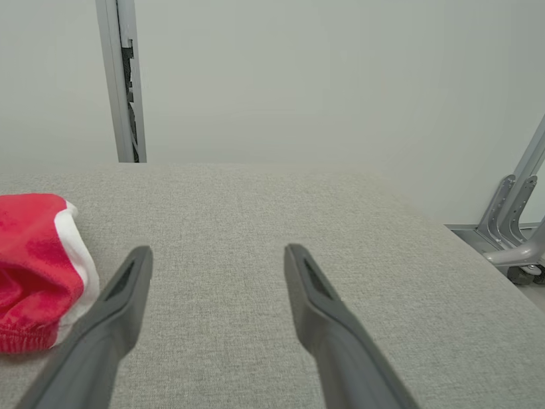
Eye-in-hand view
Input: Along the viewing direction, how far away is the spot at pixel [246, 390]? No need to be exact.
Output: About 18 cm from the camera.
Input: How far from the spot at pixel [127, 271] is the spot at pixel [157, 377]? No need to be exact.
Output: My estimate is 12 cm.
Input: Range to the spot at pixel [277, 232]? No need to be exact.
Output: It's 31 cm away.
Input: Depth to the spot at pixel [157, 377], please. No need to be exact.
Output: About 18 cm.
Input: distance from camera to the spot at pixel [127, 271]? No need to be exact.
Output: It's 9 cm away.
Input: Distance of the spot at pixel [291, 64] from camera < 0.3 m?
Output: no
